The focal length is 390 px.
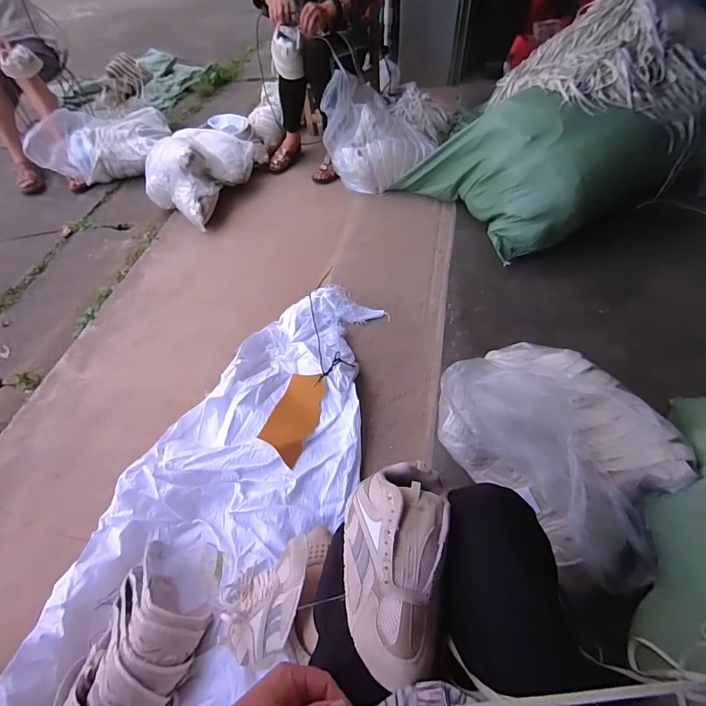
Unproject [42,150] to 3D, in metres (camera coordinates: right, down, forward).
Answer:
(-1.517, -0.994, 1.895)

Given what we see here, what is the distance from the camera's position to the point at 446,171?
55.31 inches

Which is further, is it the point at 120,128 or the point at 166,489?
the point at 120,128

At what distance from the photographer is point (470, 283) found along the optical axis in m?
1.289

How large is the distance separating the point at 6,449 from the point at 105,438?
258 mm

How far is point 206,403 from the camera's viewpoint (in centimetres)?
103.6

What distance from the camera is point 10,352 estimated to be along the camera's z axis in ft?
4.469

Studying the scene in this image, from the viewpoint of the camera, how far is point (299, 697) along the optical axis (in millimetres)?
369

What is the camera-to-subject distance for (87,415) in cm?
112.1

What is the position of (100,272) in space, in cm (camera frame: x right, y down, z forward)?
(-100.7, -32.1, 155.1)

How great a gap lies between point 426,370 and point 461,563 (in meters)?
0.665

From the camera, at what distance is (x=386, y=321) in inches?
48.17

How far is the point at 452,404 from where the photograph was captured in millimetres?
800

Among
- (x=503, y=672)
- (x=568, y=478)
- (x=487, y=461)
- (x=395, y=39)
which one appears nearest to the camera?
(x=503, y=672)

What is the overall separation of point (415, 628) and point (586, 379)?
646mm

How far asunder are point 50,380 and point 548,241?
1654 millimetres

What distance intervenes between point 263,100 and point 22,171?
129.5cm

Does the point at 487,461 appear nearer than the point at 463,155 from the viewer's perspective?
Yes

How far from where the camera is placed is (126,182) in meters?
2.019

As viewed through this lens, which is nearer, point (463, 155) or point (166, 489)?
point (166, 489)

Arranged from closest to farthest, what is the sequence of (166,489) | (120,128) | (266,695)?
1. (266,695)
2. (166,489)
3. (120,128)

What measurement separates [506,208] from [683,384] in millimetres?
753

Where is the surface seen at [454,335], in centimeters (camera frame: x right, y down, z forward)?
(30.6, -5.2, 117.1)
